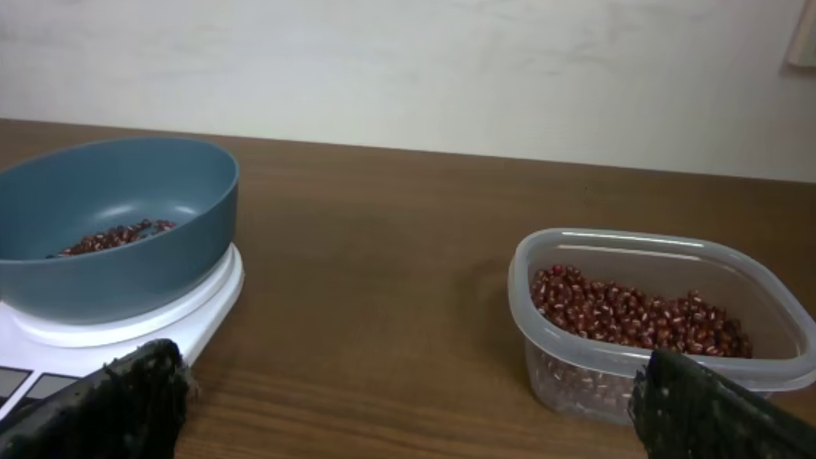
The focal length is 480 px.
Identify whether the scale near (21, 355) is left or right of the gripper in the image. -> left
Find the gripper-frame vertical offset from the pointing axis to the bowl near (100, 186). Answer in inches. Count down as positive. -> 3.1
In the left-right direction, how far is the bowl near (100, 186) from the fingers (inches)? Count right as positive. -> -10.0
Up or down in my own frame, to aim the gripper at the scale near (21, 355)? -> down
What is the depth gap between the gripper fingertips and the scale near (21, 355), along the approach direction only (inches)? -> 5.8
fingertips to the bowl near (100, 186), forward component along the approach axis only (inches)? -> 10.6
